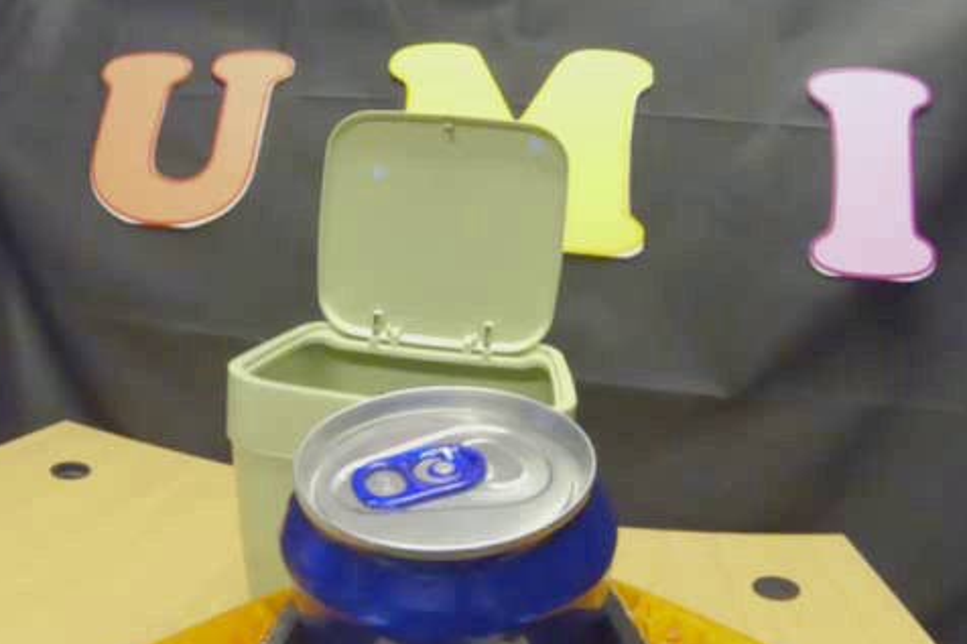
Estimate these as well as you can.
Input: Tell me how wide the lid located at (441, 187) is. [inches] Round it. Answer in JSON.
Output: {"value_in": 8}
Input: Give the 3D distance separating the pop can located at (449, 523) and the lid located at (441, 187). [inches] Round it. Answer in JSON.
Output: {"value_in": 17}
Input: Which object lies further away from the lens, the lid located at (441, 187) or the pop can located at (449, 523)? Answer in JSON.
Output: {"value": "lid"}
